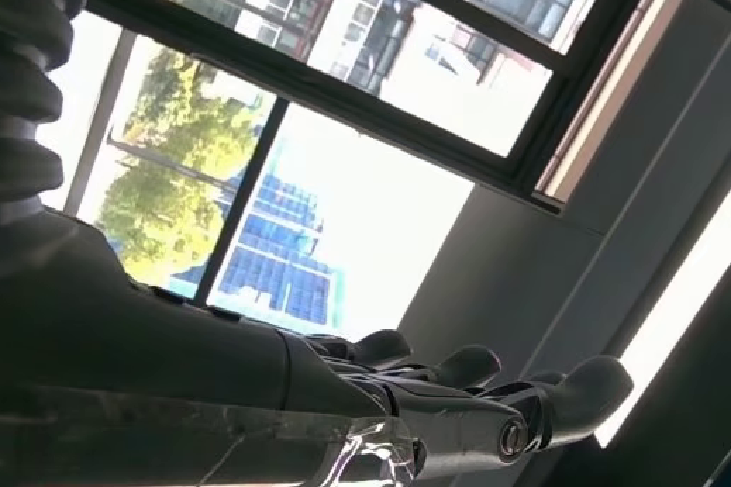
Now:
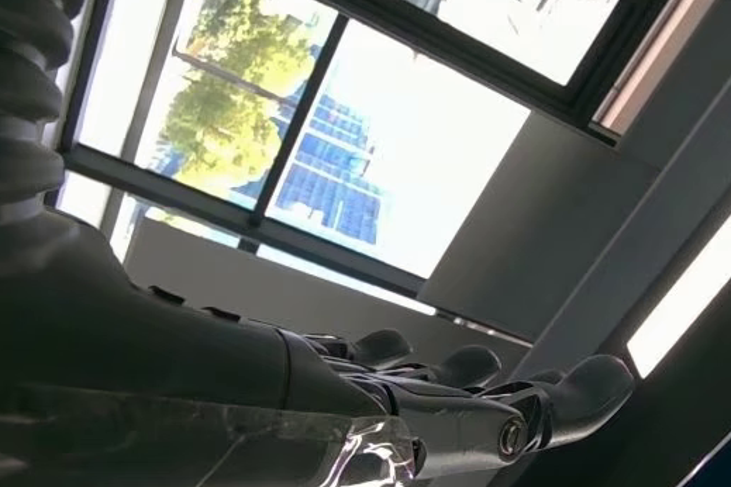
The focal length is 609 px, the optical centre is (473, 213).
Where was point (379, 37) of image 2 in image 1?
[320, 118]
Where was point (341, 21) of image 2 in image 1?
[282, 105]
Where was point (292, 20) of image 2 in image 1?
[234, 103]
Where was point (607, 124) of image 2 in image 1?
[550, 192]
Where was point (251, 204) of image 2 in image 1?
[192, 290]
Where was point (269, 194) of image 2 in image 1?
[212, 279]
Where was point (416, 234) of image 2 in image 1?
[366, 311]
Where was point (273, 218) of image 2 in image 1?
[217, 305]
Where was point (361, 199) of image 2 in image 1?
[310, 278]
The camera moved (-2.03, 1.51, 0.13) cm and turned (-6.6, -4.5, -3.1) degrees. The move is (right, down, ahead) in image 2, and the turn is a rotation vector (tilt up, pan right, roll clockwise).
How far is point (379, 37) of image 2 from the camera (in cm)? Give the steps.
In image 1: (320, 118)
Lens distortion: small
Without the rotation = (320, 118) rotated by (6.6, 4.5, 3.1) degrees = (374, 40)
Parallax in x = 374 − 379 = -5 px, too small to triangulate
Depth by eye ≈ 355.6 cm
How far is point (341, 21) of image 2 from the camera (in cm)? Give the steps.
In image 1: (282, 105)
Lens distortion: small
Without the rotation = (282, 105) rotated by (6.6, 4.5, 3.1) degrees = (337, 25)
Parallax in x = 337 − 341 = -4 px, too small to triangulate
Depth by eye ≈ 349.6 cm
